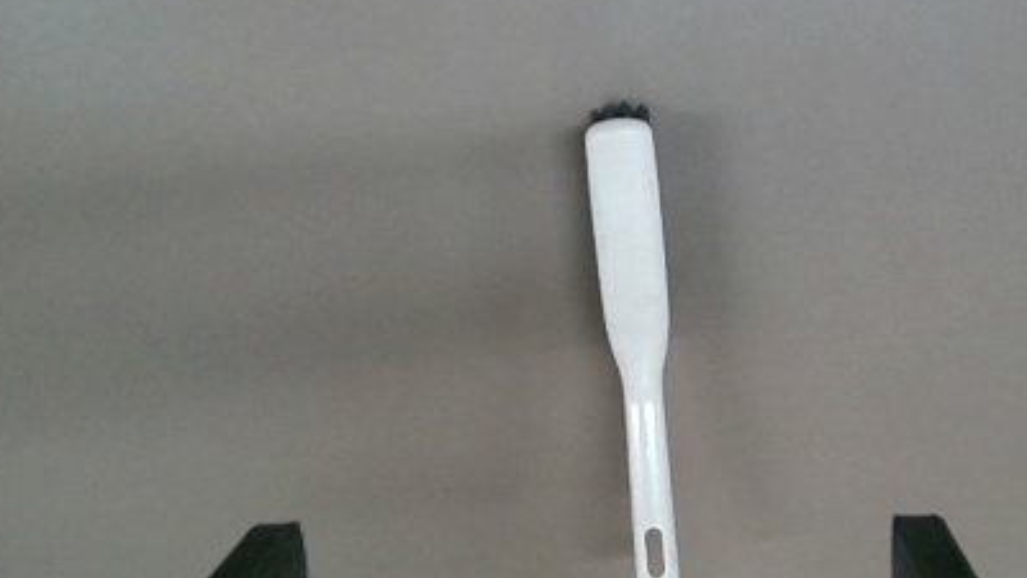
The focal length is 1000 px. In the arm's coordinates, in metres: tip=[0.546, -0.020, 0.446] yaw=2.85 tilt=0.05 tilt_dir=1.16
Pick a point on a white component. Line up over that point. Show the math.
White component: at (622, 170)
Where the gripper would land: (644, 163)
Offset right in the image ≈ -0.012 m
Offset up in the image ≈ -0.004 m
Image right, in the arm's axes = (cos(yaw), sin(yaw)) = (cos(2.85), sin(2.85)) = (-0.958, 0.287)
Image up, in the arm's axes = (-sin(yaw), cos(yaw)) = (-0.287, -0.958)
Move = offset right × image right + offset up × image up = -0.012 × (-0.958, 0.287) + (-0.004) × (-0.287, -0.958) = (0.013, 0.000) m
Target = tip + move = (0.546, -0.020) + (0.013, 0.000) = (0.559, -0.020) m
Length of the move = √(0.013² + 0.000²) = 0.013 m
Lined up before the move (within 0.02 m)? 0.013 < 0.02, so yes
